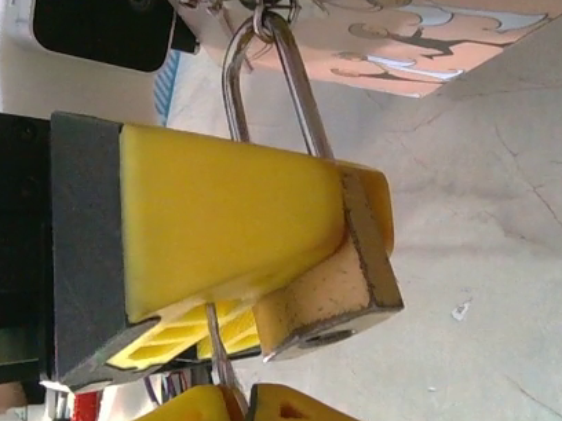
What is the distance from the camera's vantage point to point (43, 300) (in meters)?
0.127

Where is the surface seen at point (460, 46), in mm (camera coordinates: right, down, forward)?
(43, -39, 133)

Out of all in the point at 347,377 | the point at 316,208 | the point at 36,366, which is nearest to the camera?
the point at 316,208

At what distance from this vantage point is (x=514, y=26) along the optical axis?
118 millimetres

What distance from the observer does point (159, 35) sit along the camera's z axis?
0.514 feet

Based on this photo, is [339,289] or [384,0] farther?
[384,0]

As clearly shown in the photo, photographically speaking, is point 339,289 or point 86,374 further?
point 86,374

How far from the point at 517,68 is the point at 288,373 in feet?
0.681

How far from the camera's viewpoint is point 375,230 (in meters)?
0.091

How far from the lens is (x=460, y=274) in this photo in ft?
0.692

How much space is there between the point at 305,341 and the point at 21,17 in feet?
0.359

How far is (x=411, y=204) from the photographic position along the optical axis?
0.240 meters

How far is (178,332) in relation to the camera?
0.345ft

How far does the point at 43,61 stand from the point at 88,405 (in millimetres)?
852

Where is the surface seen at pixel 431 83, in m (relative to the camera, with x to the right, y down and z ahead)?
(0.044, -0.038, 0.165)

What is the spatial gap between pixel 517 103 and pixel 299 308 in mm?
141

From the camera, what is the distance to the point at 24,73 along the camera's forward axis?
144 millimetres

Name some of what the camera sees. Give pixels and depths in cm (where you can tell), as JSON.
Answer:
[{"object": "padlock", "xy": [331, 282], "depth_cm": 8.8}, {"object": "key", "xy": [218, 351]}]
